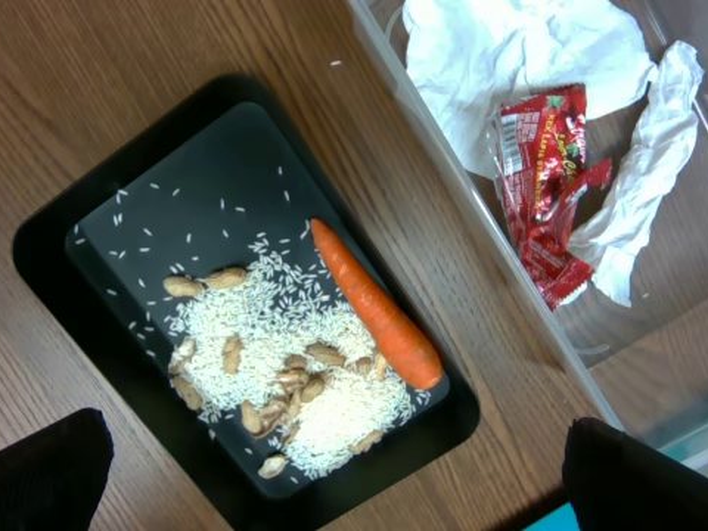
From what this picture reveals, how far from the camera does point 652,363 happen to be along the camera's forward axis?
353 mm

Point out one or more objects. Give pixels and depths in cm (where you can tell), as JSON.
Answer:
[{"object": "black tray", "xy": [132, 192], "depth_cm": 31.3}, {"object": "red wrapper", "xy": [545, 164], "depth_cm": 29.5}, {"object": "clear tub", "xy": [456, 177]}, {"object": "carrot", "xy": [375, 310], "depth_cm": 31.5}]

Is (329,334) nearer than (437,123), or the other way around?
(437,123)

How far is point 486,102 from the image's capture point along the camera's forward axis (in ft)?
0.988

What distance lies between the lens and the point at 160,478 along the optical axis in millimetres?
356

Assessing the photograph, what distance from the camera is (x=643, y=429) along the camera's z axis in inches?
14.30

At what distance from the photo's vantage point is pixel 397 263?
0.331 metres

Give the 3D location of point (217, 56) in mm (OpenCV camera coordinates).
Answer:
(-86, -131, 298)

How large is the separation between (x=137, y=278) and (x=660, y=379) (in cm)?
38.3

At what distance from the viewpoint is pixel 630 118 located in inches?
12.37

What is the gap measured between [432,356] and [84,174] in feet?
0.846

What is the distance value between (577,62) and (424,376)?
0.217m

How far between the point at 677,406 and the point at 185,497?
378 mm

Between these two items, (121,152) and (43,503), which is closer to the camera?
(43,503)

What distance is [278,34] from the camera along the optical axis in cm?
29.7

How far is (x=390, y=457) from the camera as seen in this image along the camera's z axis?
1.122ft

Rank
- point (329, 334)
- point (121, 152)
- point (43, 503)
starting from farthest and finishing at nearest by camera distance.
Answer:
point (329, 334)
point (121, 152)
point (43, 503)

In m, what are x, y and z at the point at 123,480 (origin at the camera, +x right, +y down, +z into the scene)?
(-0.175, 0.163, 0.355)
